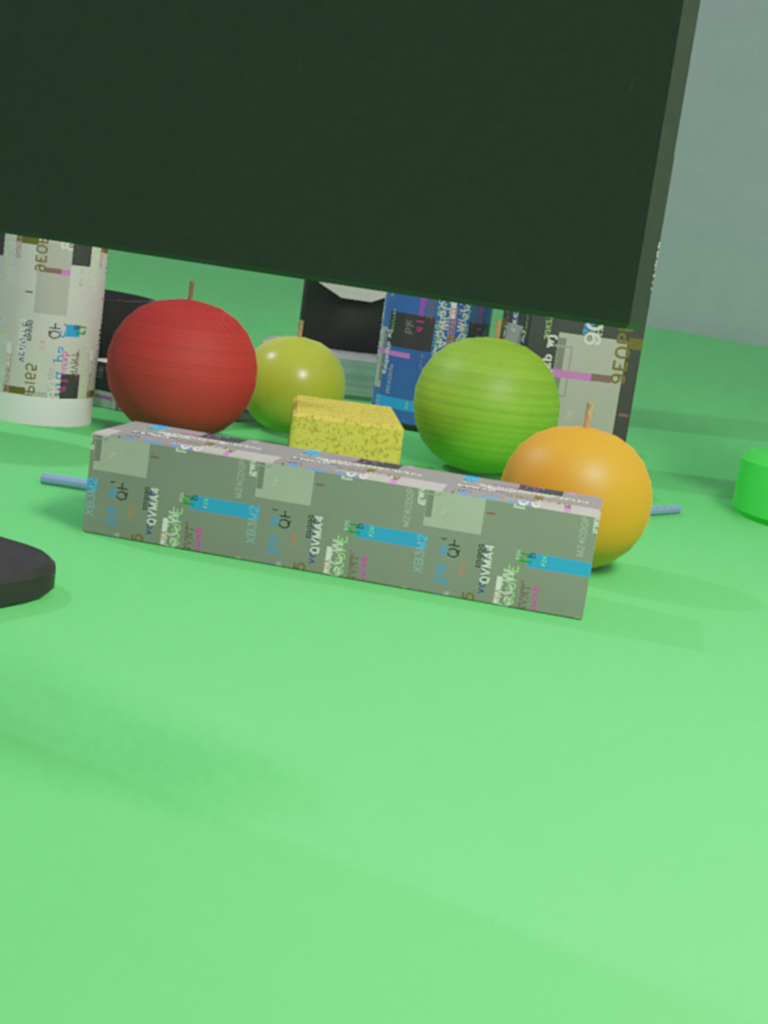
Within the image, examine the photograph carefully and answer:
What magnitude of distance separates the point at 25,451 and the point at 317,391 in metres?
0.211

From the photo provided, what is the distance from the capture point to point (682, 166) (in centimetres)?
484.1

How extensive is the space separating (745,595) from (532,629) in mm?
139

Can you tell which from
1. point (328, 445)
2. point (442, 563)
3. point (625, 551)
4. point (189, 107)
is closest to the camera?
point (189, 107)

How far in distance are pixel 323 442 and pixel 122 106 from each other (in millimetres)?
412

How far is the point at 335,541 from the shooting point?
0.485 m

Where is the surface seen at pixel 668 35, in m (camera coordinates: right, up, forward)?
(0.047, 0.079, 0.230)

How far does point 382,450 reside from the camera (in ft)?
2.291

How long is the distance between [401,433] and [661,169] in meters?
0.464

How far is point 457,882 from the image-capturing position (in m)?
0.259

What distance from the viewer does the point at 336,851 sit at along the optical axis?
0.870ft

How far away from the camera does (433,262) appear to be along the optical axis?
0.255 m

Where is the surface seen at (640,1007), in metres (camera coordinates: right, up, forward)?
(0.041, -0.080, 0.223)

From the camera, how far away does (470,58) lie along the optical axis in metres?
0.248

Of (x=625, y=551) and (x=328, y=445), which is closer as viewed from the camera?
(x=625, y=551)

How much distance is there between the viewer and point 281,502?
48.6cm
